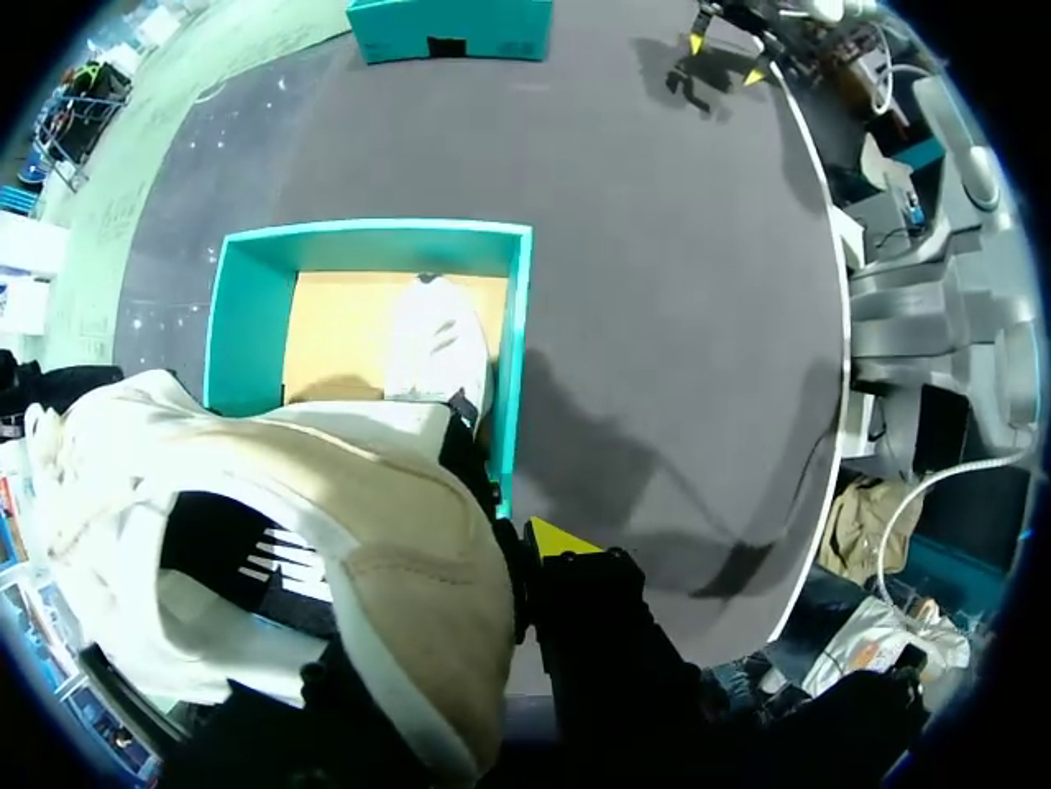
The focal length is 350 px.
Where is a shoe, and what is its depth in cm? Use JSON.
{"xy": [436, 349], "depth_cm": 30.2}
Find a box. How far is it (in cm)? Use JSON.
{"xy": [265, 262], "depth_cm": 29.3}
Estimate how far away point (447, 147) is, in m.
0.368
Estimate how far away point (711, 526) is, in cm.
41.9
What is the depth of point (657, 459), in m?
0.407
